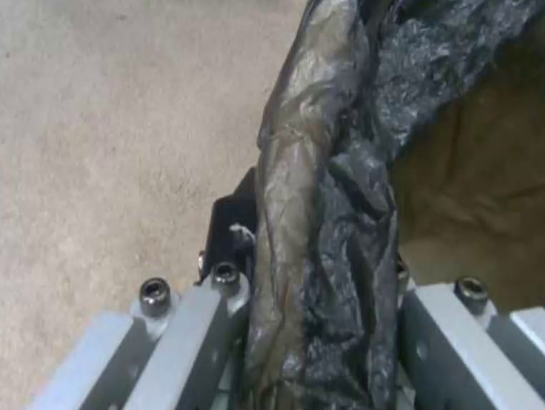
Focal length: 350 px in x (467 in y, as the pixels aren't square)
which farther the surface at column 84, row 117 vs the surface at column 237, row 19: the surface at column 237, row 19
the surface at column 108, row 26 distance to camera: 41.0 centimetres
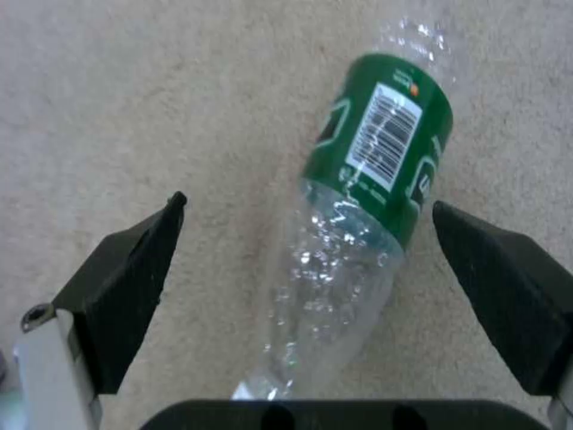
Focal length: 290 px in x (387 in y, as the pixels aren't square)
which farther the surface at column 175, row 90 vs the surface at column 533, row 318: the surface at column 175, row 90
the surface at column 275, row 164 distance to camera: 19.3 centimetres
